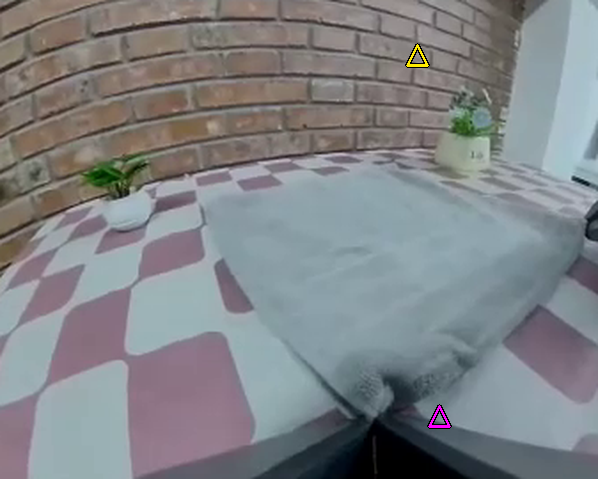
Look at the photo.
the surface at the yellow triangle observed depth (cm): 63.0
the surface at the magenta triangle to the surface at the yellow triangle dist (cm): 83.8
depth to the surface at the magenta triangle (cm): 10.1
